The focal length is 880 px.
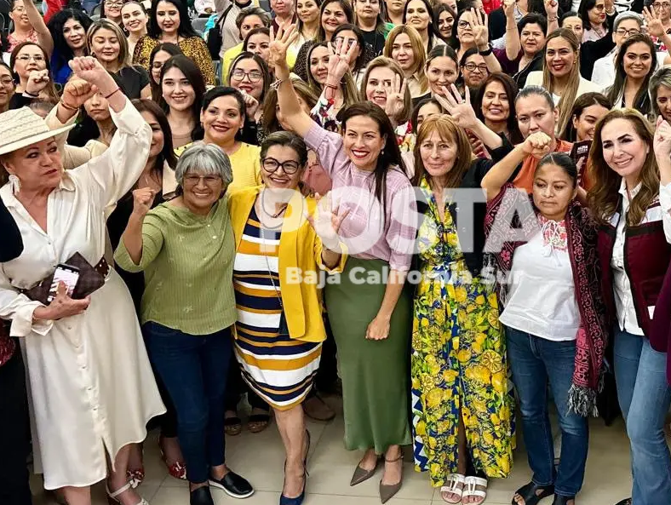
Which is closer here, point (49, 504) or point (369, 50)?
point (49, 504)

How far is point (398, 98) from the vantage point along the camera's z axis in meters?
4.16

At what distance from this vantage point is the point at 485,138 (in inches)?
138

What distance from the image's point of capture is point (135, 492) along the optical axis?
3.88 m

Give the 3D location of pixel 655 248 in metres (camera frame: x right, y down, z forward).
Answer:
(1.10, -0.01, 2.95)

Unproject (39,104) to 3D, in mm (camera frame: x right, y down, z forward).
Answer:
(-1330, -670, 4081)

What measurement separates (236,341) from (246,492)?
0.71m

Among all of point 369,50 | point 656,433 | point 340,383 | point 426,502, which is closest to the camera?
point 656,433

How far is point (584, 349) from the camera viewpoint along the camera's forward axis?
10.4 ft

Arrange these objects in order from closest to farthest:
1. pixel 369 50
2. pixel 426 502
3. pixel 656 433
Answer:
pixel 656 433 < pixel 426 502 < pixel 369 50

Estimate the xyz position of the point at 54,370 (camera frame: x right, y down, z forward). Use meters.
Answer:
(-1.04, 0.43, 3.37)

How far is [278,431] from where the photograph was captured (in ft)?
14.1

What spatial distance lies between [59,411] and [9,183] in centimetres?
87

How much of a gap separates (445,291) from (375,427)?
0.77 metres

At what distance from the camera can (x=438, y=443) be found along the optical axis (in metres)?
3.70

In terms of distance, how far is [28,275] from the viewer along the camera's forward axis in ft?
10.5

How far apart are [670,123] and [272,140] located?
173 cm

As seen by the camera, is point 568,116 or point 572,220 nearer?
point 572,220

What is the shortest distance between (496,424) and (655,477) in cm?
67

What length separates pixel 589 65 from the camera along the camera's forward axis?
18.4 ft

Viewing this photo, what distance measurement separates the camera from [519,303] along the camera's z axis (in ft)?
10.9

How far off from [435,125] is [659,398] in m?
1.28

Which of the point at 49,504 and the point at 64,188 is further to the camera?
the point at 49,504
